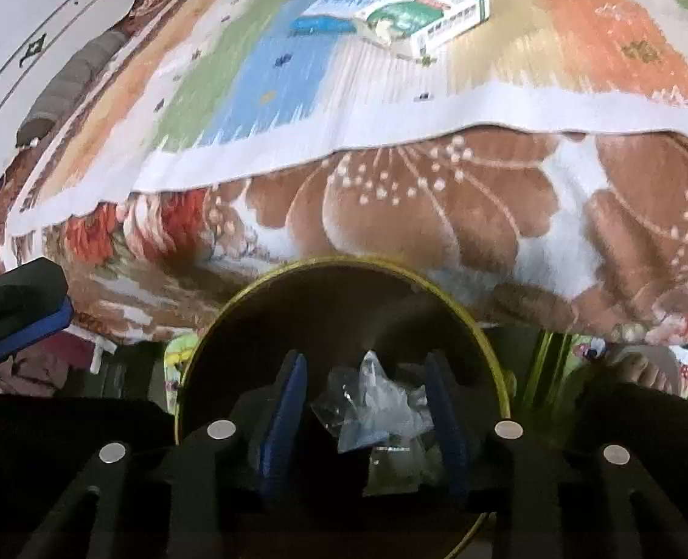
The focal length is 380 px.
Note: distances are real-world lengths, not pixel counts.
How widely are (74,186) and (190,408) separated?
1.129ft

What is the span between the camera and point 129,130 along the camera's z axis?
1.320 feet

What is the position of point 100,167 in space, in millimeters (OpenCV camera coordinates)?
(-309, -137, 382)

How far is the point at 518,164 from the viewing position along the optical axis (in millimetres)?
189

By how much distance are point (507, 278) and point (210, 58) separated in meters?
0.444

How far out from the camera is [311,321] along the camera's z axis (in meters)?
0.344

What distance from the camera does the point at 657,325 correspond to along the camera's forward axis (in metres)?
0.234

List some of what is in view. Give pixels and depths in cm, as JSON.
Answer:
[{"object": "green-and-white box", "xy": [429, 16], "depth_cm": 23.6}, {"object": "floral blanket", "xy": [429, 202], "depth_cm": 21.0}, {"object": "striped mat", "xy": [581, 7], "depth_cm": 22.9}, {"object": "blue-and-white packet", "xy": [331, 13], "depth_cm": 32.1}]

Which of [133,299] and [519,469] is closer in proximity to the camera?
[519,469]

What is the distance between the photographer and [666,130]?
152 millimetres

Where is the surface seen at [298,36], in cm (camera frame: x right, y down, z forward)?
(-5.3, -26.3, 34.3)

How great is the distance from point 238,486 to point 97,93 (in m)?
0.853

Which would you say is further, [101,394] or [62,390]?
[101,394]

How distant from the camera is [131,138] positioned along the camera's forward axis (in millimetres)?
387

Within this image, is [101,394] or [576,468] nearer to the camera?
[576,468]

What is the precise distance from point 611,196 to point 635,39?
0.612 ft

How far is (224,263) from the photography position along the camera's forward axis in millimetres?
296

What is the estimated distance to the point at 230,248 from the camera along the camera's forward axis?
279mm
